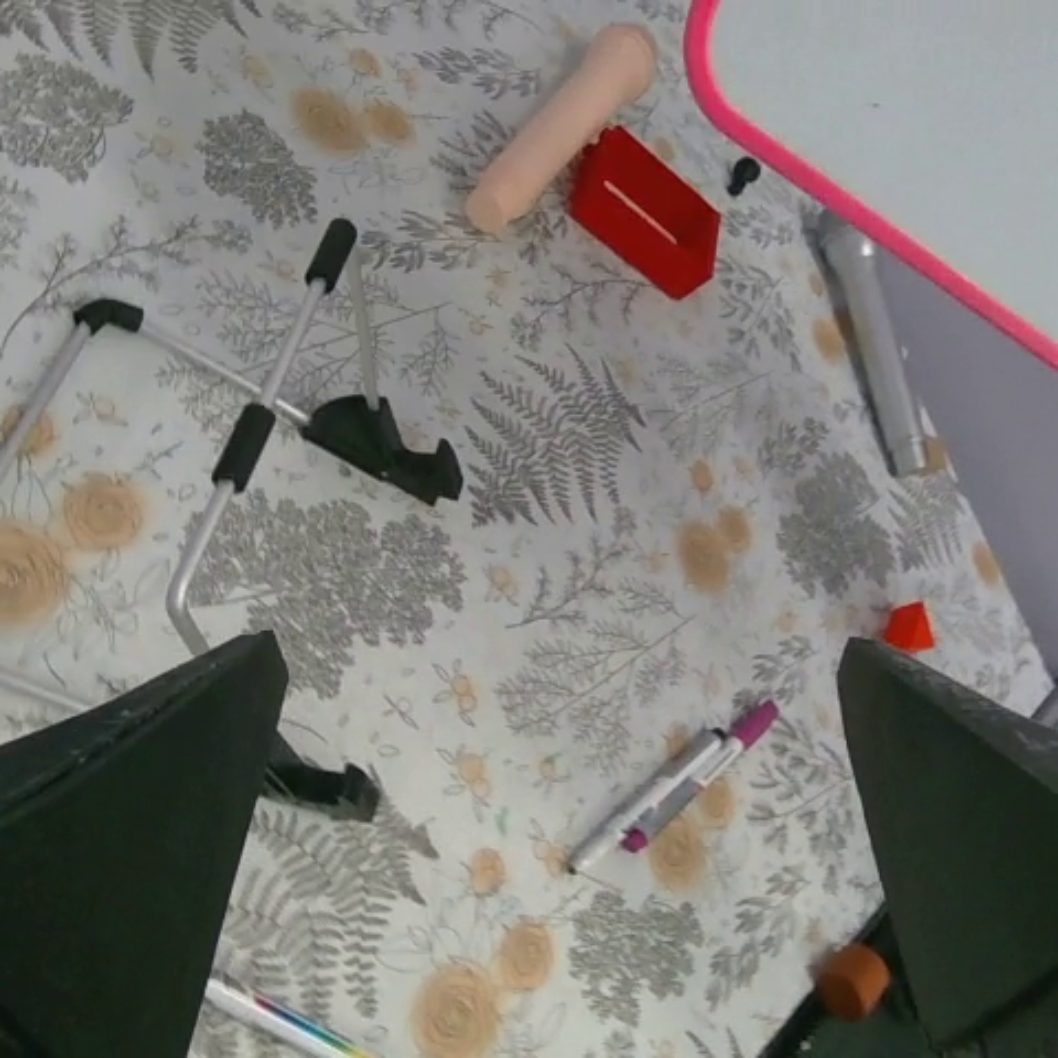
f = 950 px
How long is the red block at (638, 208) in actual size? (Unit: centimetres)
The longest measurement of the red block at (638, 208) is around 11.0 centimetres.
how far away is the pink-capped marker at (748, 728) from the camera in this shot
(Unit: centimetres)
The pink-capped marker at (748, 728) lies at roughly 53.5 centimetres from the camera.
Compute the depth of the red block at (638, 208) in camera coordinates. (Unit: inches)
The depth of the red block at (638, 208) is 25.1 inches.
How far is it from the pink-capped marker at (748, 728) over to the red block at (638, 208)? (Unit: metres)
The 3D distance between the pink-capped marker at (748, 728) and the red block at (638, 208) comes to 0.349 metres.
